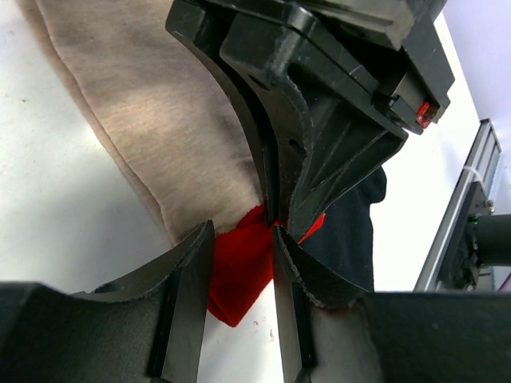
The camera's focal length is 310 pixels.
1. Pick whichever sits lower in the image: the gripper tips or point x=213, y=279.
point x=213, y=279
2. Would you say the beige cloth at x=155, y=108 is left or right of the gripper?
left
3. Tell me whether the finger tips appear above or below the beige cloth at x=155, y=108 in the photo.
below
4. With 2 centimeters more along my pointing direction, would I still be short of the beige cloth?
yes
